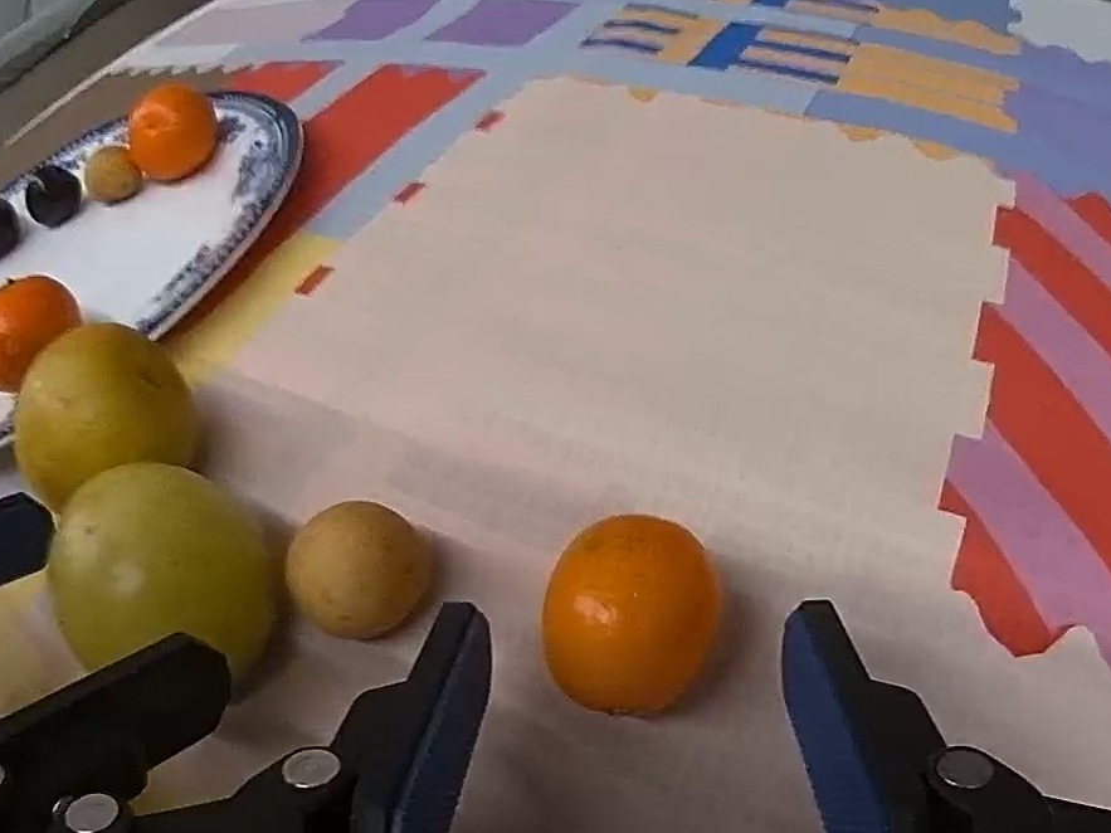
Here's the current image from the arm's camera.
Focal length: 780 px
I want a half-size crop that includes the small yellow fruit at (x=355, y=570). Which half do I discard, right or left? Format: JSON -> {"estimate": "right"}
If the small yellow fruit at (x=355, y=570) and the orange at (x=634, y=599) were packed in a box in reverse order from how the photo shows them, which side would the orange at (x=634, y=599) be on, right or left? Format: JSON -> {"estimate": "left"}
Working right-to-left across the frame, which of the large yellow-green fruit at (x=152, y=547) and the orange at (x=634, y=599) gets handled last, the orange at (x=634, y=599) or the large yellow-green fruit at (x=152, y=547)? Format: JSON -> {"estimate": "the large yellow-green fruit"}
